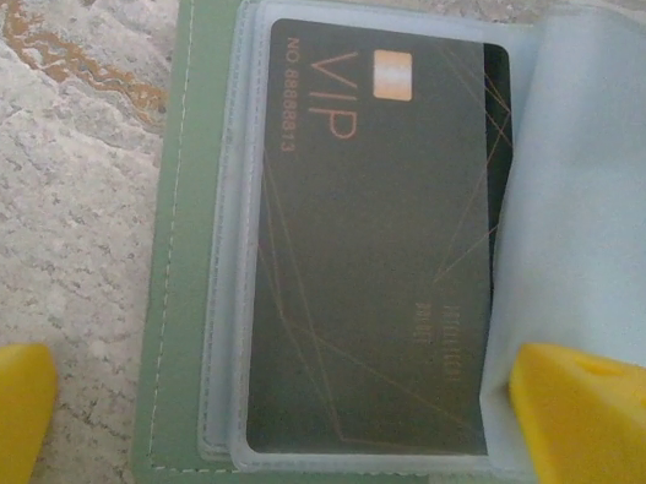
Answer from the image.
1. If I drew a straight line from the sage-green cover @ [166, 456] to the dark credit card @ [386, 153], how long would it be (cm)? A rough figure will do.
Close to 7 cm.
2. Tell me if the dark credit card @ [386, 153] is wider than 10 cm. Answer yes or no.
No
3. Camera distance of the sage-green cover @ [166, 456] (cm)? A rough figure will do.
Roughly 9 cm from the viewpoint.
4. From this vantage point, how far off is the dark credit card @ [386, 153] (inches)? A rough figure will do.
4 in, roughly.
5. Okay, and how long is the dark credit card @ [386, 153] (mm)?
Looks like 85 mm.
